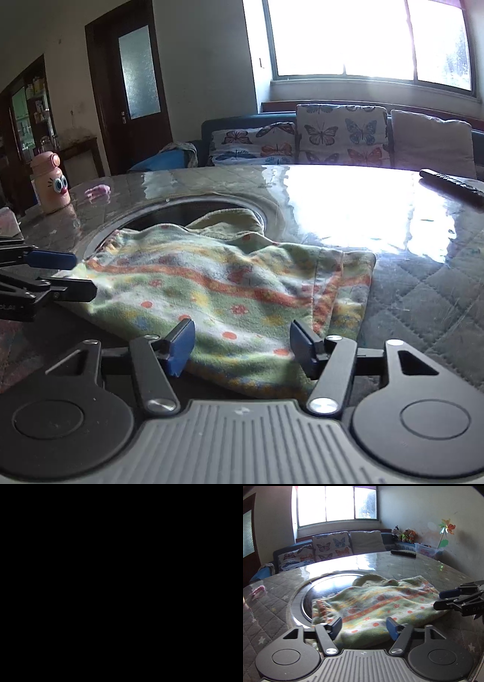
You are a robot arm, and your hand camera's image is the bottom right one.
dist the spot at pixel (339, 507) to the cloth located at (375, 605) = 286.2 centimetres
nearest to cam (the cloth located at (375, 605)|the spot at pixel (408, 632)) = the spot at pixel (408, 632)
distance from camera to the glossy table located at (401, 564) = 47.7 centimetres
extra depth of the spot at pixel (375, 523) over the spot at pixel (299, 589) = 221.5 centimetres
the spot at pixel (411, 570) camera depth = 42.9 centimetres
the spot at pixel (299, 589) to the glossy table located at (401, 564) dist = 42.6 centimetres
